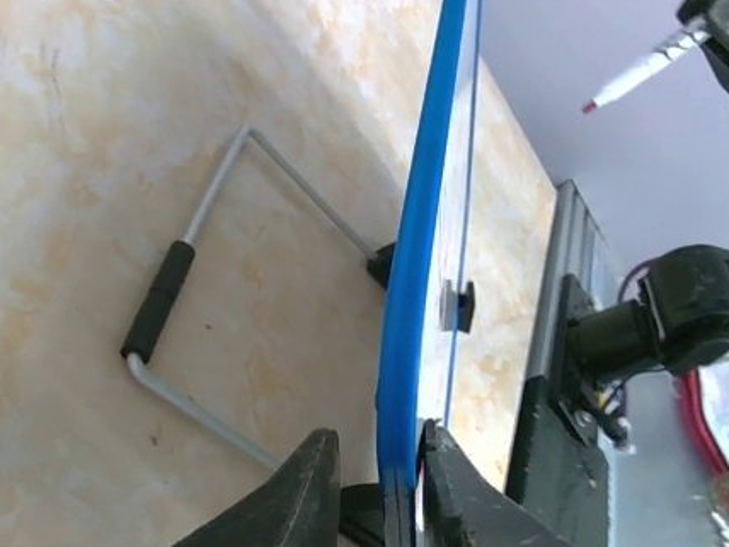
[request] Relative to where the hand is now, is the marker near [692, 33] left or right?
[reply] I'm going with right.
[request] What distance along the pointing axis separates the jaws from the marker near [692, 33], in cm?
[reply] Looks like 22.7 cm.
